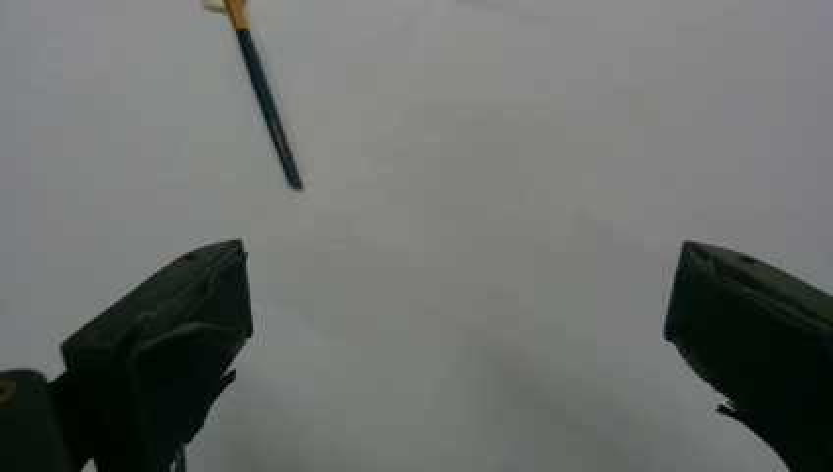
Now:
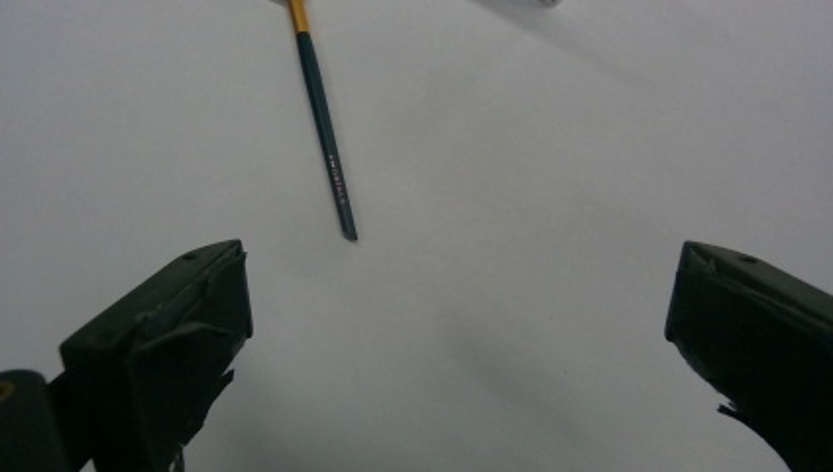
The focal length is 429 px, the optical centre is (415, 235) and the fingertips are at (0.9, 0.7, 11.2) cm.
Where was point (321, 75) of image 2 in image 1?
[261, 62]
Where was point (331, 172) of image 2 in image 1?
[273, 134]
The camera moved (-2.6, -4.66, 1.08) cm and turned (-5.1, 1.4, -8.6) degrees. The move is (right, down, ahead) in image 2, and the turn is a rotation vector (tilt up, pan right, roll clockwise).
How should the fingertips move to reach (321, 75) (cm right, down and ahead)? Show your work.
In image 1: (261, 62)
Lens distortion: small
With the camera's turn undone = (261, 62) rotated by (5.1, -1.4, 8.6) degrees = (274, -9)
Parallax in y = -9 − 75 = -84 px
Pixels from centre = -9 − 235 = -244 px
Depth = (focal length × move down − pixels from centre × move ahead) / parallax = (429 × (-4.66) − (-244) × 1.08) / (-84) = (-1999.14 − (-263.52)) / (-84) = -1735.62 / (-84) = 20.7 cm
Right of the camera = (x − centre x) × depth / focal length = (321 − 415) × 20.7 / 429 = -4.5 cm
Down from the camera = (y − centre y) × depth / focal length = (75 − 235) × 20.7 / 429 = -7.7 cm
From the fingertips = (right, down, depth) − fingertips = (-4.5, -7.7, 20.7) − (0.9, 0.7, 11.2) = (-5.4, -8.4, 9.5) cm
Would the fingertips close on that exact spot? no
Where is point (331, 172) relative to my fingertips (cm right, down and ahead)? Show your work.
In image 1: (273, 134)
Lens distortion: small
With the camera's turn undone = (273, 134) rotated by (5.1, -1.4, 8.6) degrees = (277, 70)
Parallax in y = 70 − 172 = -102 px
Pixels from centre = 70 − 235 = -165 px
Depth = (focal length × move down − pixels from centre × move ahead) / parallax = (429 × (-4.66) − (-165) × 1.08) / (-102) = (-1999.14 − (-178.2)) / (-102) = -1820.94 / (-102) = 17.9 cm
Right of the camera = (x − centre x) × depth / focal length = (331 − 415) × 17.9 / 429 = -3.5 cm
Down from the camera = (y − centre y) × depth / focal length = (172 − 235) × 17.9 / 429 = -2.6 cm
From the fingertips = (right, down, depth) − fingertips = (-3.5, -2.6, 17.9) − (0.9, 0.7, 11.2) = (-4.4, -3.3, 6.7) cm
Would the fingertips close on that exact spot? no
